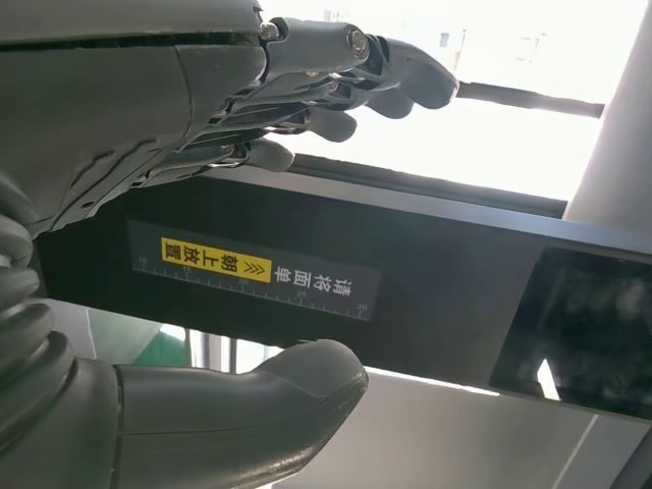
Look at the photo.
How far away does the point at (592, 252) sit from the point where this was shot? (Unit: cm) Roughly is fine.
27
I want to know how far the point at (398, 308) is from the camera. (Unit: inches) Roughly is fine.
12
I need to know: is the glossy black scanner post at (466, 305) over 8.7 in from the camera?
yes
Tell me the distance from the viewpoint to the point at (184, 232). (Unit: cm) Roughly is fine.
32
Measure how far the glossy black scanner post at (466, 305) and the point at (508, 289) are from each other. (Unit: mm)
30
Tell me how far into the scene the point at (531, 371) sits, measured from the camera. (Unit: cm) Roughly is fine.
32
